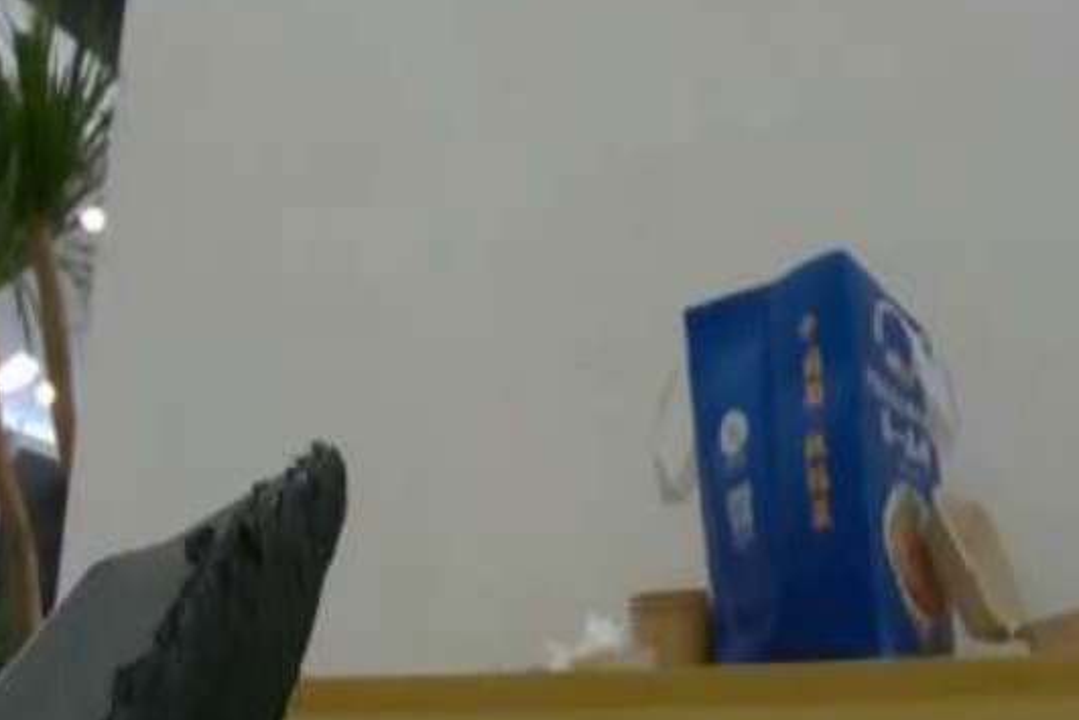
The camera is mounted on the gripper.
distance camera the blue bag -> 98.3 cm.
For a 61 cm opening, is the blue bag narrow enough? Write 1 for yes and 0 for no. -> 1
